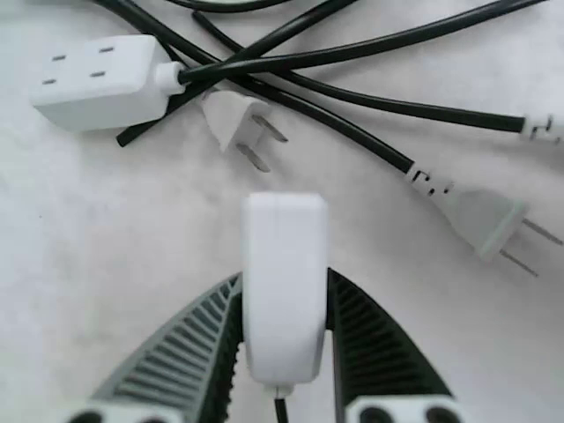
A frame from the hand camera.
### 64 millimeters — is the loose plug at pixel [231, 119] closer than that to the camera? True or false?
False

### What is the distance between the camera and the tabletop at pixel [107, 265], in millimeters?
181 millimeters

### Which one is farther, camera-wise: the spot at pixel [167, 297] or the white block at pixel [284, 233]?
The spot at pixel [167, 297]

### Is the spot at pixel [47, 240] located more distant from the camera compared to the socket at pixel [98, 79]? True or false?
True

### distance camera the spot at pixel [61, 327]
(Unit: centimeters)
18.7 centimeters

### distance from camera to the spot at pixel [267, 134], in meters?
0.160 meters

